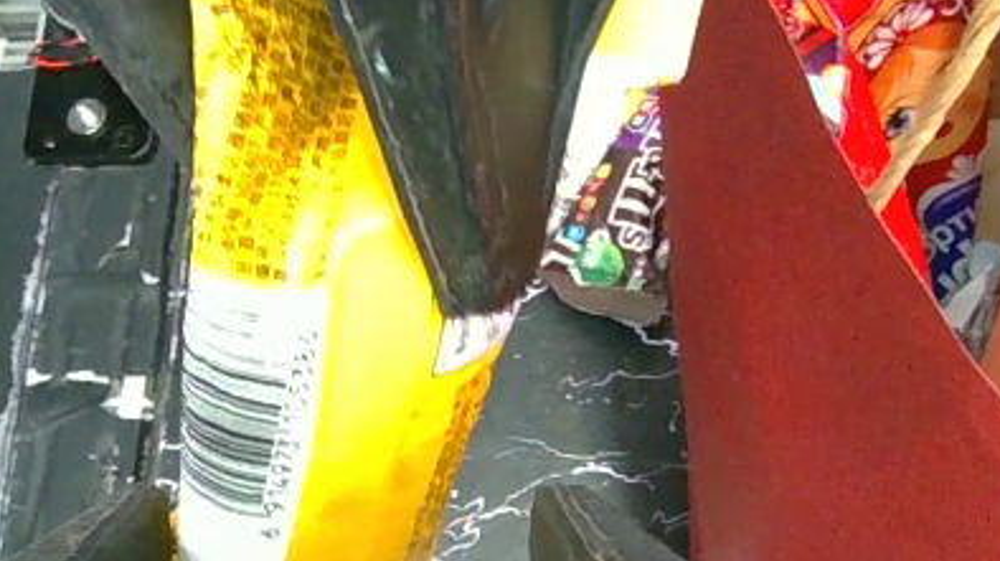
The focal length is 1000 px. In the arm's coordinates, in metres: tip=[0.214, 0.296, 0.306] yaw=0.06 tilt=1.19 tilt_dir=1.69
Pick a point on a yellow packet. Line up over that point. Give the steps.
Yellow packet: pixel (333, 392)
Spot straight below the gripper: (351, 502)
Gap right in the image ≈ 0.005 m
Gap up in the image ≈ 0.005 m
Image right, in the arm's axes = (cos(yaw), sin(yaw)) = (cos(0.06), sin(0.06)) = (0.998, 0.060)
Image up, in the arm's axes = (-sin(yaw), cos(yaw)) = (-0.060, 0.998)
Move = gap right × image right + gap up × image up = 0.005 × (0.998, 0.060) + 0.005 × (-0.060, 0.998) = (0.005, 0.005) m
New position = tip + move = (0.214, 0.296) + (0.005, 0.005) = (0.219, 0.301) m
Length of the move = √(0.005² + 0.005²) = 0.007 m
Lined up to begin with (within 0.02 m)? 0.007 < 0.02, so yes
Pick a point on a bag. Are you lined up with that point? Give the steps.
Bag: pixel (874, 493)
Spot straight below the gripper: (351, 502)
Gap right in the image ≈ 0.099 m
Gap up in the image ≈ 0.012 m
Image right, in the arm's axes = (cos(yaw), sin(yaw)) = (cos(0.06), sin(0.06)) = (0.998, 0.060)
Image up, in the arm's axes = (-sin(yaw), cos(yaw)) = (-0.060, 0.998)
Move = gap right × image right + gap up × image up = 0.099 × (0.998, 0.060) + 0.012 × (-0.060, 0.998) = (0.098, 0.018) m
New position = tip + move = (0.214, 0.296) + (0.098, 0.018) = (0.312, 0.314) m
Length of the move = √(0.098² + 0.018²) = 0.100 m
Lined up (within 0.02 m)? 0.100 ≥ 0.02, so no
